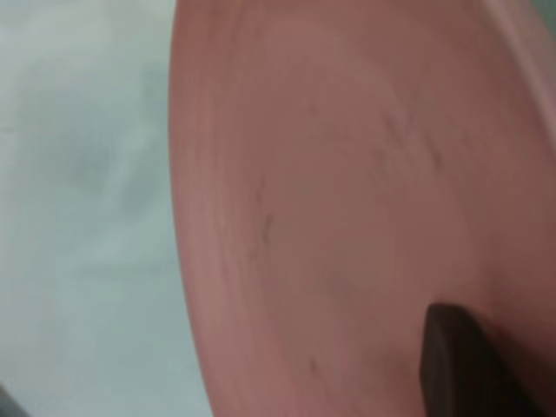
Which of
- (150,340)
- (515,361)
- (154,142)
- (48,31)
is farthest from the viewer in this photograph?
(48,31)

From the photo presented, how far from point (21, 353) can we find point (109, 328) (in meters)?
0.06

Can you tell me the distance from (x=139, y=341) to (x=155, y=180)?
10.7cm

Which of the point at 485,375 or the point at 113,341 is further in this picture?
the point at 113,341

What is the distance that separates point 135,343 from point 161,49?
0.21 metres

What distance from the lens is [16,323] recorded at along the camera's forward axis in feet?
1.12

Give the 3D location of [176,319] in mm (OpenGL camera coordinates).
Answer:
(-60, -66, -327)

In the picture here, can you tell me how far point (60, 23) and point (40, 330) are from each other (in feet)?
0.77

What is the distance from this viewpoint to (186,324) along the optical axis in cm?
32.5

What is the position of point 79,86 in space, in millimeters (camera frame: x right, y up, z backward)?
(-143, 93, -392)

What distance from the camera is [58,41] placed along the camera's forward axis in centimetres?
40.7

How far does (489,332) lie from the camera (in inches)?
4.57

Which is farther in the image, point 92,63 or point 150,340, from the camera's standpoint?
point 92,63

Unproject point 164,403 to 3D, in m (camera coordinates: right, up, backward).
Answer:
(-0.064, -0.112, -0.312)

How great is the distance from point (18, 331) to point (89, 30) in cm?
22.5

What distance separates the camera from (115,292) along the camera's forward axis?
13.29 inches

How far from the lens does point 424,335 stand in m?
0.13

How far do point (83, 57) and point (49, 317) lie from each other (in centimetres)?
19.3

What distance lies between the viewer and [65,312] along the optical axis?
0.34 meters

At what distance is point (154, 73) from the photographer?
0.39 metres

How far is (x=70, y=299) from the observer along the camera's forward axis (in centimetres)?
34.0

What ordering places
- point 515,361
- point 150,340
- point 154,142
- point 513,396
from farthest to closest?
point 154,142 > point 150,340 > point 515,361 > point 513,396

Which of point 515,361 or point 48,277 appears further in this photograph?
point 48,277
